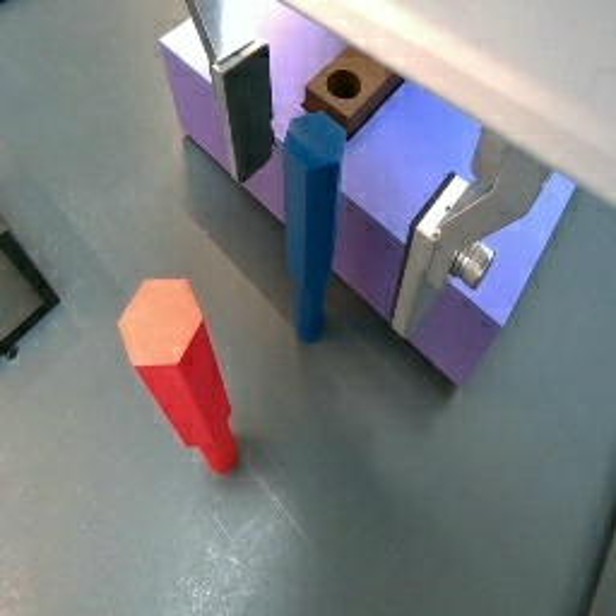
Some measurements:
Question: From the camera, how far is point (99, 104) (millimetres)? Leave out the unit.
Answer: 290

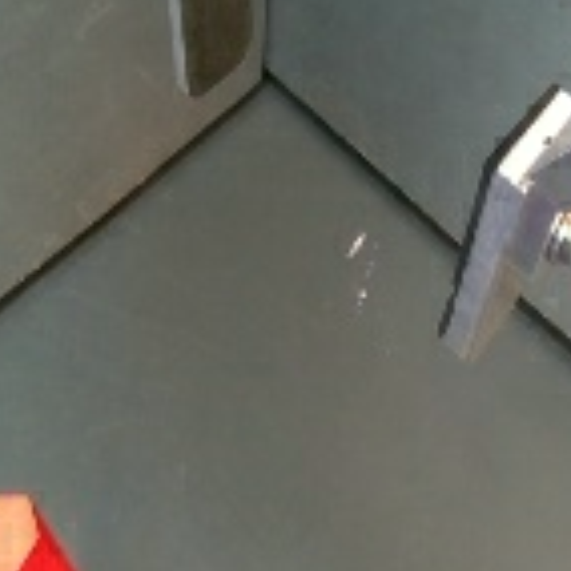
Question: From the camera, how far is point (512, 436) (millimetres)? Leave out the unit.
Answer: 319

